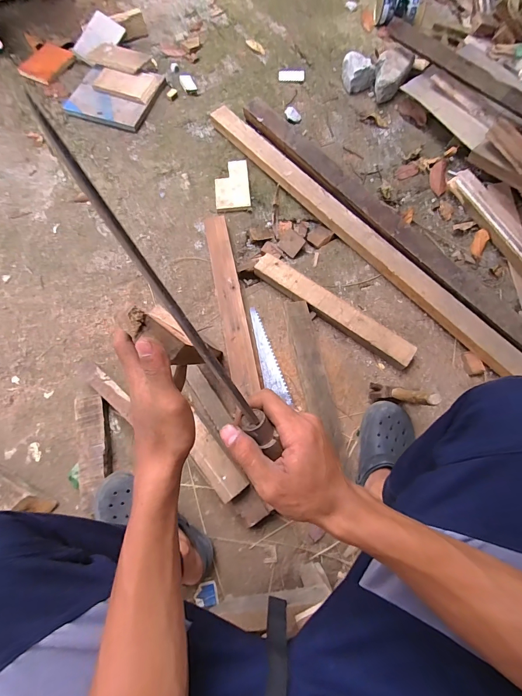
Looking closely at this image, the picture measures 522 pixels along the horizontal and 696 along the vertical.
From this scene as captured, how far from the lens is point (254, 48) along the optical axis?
3.842 ft

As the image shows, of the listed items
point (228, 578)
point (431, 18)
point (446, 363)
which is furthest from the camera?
point (431, 18)

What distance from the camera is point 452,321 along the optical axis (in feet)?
2.727

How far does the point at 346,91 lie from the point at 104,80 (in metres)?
0.780

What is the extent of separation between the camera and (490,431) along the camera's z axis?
0.339 meters

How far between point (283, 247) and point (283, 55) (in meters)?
0.745

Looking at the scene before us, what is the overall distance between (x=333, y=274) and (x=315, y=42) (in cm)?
90.0

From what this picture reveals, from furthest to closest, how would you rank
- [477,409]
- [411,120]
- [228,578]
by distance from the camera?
[411,120]
[228,578]
[477,409]

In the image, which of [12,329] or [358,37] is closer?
[12,329]

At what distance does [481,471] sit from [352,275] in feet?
2.152

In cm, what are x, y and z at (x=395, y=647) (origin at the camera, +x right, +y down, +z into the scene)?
(14.7, 32.8, 37.2)

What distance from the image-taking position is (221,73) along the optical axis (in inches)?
45.52

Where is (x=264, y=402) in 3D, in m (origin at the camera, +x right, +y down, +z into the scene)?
(0.003, 0.045, 0.286)

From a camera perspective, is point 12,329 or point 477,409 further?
point 12,329

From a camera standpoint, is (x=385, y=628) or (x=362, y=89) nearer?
(x=385, y=628)

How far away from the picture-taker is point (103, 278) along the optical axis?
3.073ft

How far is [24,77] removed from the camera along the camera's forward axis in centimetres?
109.8

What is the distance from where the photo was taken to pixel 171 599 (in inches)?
11.16

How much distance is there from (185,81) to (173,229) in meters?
0.577

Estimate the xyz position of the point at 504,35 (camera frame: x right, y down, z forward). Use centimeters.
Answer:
(76.3, -97.9, 106.5)

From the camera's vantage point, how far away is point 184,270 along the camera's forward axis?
0.931 meters

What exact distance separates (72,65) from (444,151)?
1267 millimetres

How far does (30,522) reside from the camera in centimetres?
34.8
